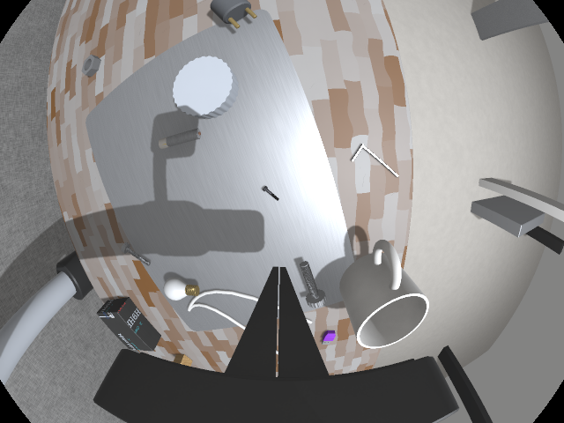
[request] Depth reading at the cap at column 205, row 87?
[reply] It's about 14.0 cm away.
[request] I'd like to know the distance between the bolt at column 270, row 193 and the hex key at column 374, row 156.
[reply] Just about 10.8 cm.
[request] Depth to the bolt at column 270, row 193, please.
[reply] The camera is 19.2 cm from the bolt at column 270, row 193.
